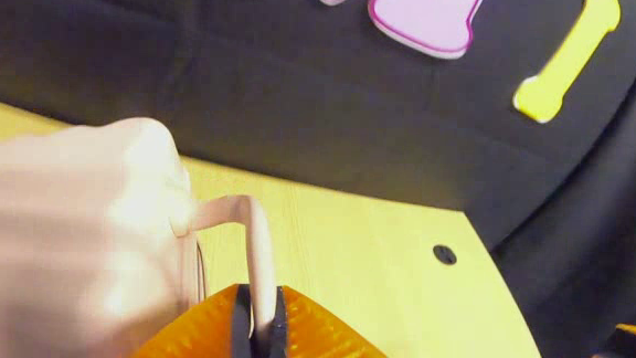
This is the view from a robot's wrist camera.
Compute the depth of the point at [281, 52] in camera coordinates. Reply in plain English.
Its depth is about 36.8 cm.
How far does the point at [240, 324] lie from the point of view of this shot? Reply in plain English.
Looks like 11.2 cm.
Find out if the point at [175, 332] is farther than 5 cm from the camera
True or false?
True
